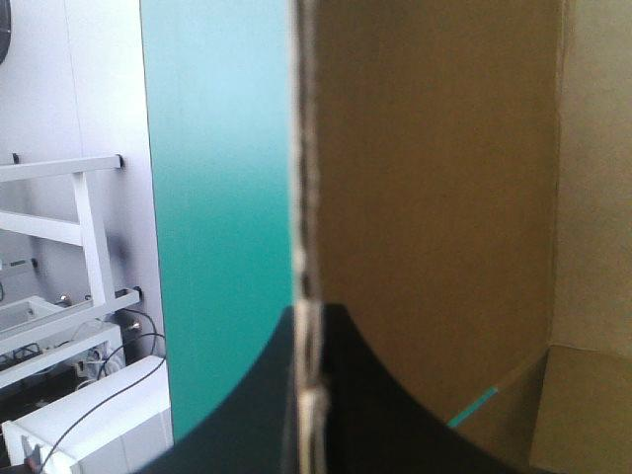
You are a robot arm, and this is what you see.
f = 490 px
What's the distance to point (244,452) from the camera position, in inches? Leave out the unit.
2.5
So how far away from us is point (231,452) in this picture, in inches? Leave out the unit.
2.5
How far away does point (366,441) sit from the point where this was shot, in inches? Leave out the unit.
2.5
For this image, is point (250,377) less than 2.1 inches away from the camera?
No.
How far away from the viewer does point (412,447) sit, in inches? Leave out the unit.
2.5
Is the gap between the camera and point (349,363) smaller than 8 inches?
Yes.
